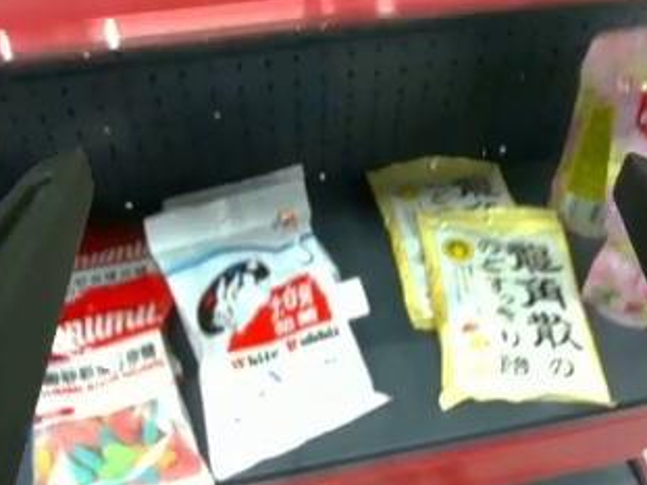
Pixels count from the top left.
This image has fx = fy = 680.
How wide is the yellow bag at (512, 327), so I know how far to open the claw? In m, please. It's about 0.123 metres across.
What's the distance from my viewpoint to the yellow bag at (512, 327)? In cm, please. Somewhere near 55.1 centimetres.
